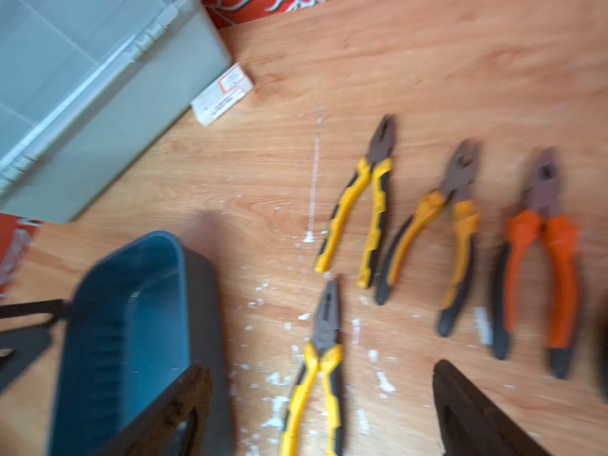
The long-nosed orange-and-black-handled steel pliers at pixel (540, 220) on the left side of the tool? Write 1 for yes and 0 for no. 0
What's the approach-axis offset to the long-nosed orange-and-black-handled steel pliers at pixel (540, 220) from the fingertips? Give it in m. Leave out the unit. 0.124
